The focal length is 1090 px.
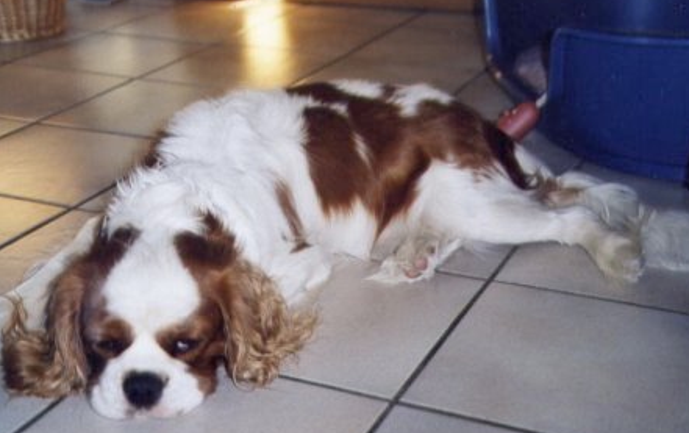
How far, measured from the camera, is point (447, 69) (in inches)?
149

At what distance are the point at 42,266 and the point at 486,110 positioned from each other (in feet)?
5.31

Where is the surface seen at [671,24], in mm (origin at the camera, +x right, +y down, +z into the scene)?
(1036, -609, 3474)

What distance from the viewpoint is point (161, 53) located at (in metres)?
4.03

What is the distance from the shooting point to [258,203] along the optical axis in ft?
7.01

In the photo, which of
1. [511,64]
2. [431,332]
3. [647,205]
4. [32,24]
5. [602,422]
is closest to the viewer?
[602,422]

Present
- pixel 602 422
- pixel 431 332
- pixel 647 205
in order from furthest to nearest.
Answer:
pixel 647 205, pixel 431 332, pixel 602 422

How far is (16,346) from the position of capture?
1.95 m

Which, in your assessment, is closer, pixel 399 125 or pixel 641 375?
pixel 641 375

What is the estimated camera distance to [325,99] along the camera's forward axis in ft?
8.08

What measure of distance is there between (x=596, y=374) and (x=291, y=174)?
76 centimetres

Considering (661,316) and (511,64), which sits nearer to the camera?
(661,316)

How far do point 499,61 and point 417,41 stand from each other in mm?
823

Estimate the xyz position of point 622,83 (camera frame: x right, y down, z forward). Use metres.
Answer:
(0.70, -0.33, 2.74)

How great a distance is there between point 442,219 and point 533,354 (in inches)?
20.3

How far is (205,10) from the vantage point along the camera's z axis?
4701 millimetres

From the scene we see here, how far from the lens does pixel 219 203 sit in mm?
2015

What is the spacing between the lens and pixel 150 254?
1.80 metres

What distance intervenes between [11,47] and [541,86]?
6.92ft

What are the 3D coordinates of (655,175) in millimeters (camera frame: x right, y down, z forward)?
(799, -104, 2803)

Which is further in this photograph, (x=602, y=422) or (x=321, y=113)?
(x=321, y=113)

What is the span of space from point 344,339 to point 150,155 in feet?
1.80

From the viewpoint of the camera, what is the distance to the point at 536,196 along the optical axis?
2.53 metres
